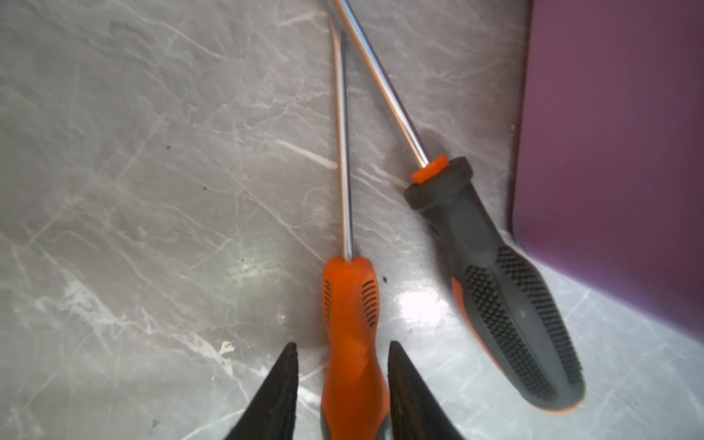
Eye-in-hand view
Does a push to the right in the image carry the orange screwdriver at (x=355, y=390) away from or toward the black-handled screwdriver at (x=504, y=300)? Toward
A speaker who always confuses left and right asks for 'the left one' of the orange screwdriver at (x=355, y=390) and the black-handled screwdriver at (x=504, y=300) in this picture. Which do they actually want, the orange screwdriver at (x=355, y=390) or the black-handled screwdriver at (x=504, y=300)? The black-handled screwdriver
